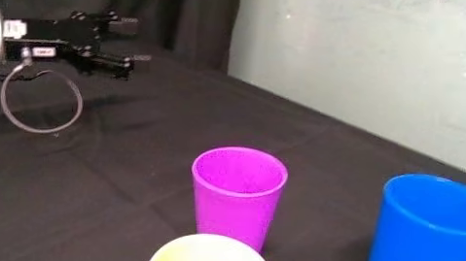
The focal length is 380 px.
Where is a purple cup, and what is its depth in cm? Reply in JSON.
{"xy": [239, 180], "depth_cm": 29.7}
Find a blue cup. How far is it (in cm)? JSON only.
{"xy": [447, 231], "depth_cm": 21.3}
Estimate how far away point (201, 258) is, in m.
0.179
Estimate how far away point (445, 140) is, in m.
0.673
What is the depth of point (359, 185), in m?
0.401
